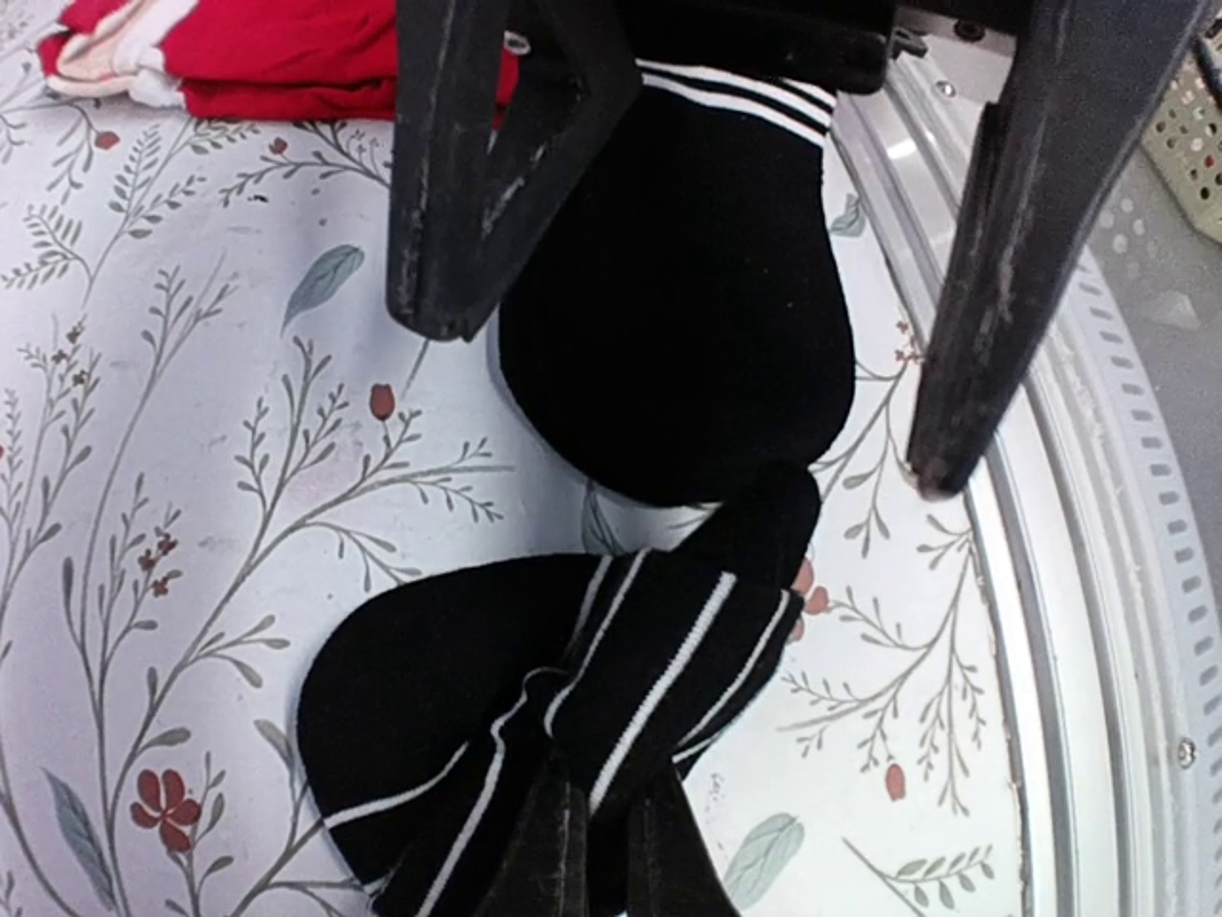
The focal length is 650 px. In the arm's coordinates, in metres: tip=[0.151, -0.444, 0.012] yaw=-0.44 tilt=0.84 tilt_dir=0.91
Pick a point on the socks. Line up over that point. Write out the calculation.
Socks: pixel (669, 325)
Where the gripper would land: (607, 778)
Gap right in the image ≈ 0.016 m
Gap up in the image ≈ 0.090 m
Image right, in the arm's axes = (cos(yaw), sin(yaw)) = (cos(-0.44), sin(-0.44)) = (0.905, -0.426)
Image up, in the arm's axes = (-sin(yaw), cos(yaw)) = (0.426, 0.905)
Move = gap right × image right + gap up × image up = 0.016 × (0.905, -0.426) + 0.090 × (0.426, 0.905) = (0.053, 0.075) m
New position = tip + move = (0.151, -0.444) + (0.053, 0.075) = (0.204, -0.369) m
Distance to move = √(0.053² + 0.075²) = 0.092 m
Lined up to begin with (within 0.02 m)? 0.092 ≥ 0.02, so no
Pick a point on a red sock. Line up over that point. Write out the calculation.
Red sock: pixel (270, 58)
Where the gripper would land: (607, 778)
Gap right in the image ≈ -0.095 m
Gap up in the image ≈ 0.172 m
Image right, in the arm's axes = (cos(yaw), sin(yaw)) = (cos(-0.44), sin(-0.44)) = (0.905, -0.426)
Image up, in the arm's axes = (-sin(yaw), cos(yaw)) = (0.426, 0.905)
Move = gap right × image right + gap up × image up = -0.095 × (0.905, -0.426) + 0.172 × (0.426, 0.905) = (-0.013, 0.196) m
New position = tip + move = (0.151, -0.444) + (-0.013, 0.196) = (0.138, -0.248) m
Distance to move = √((-0.013)² + 0.196²) = 0.196 m
Lined up to begin with (within 0.02 m)? 0.196 ≥ 0.02, so no
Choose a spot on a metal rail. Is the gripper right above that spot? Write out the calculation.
Metal rail: pixel (1127, 575)
Where the gripper would land: (607, 778)
Gap right in the image ≈ 0.170 m
Gap up in the image ≈ 0.034 m
Image right, in the arm's axes = (cos(yaw), sin(yaw)) = (cos(-0.44), sin(-0.44)) = (0.905, -0.426)
Image up, in the arm's axes = (-sin(yaw), cos(yaw)) = (0.426, 0.905)
Move = gap right × image right + gap up × image up = 0.170 × (0.905, -0.426) + 0.034 × (0.426, 0.905) = (0.168, -0.042) m
New position = tip + move = (0.151, -0.444) + (0.168, -0.042) = (0.319, -0.486) m
Distance to move = √(0.168² + (-0.042)²) = 0.173 m
Lined up (within 0.02 m)? 0.173 ≥ 0.02, so no
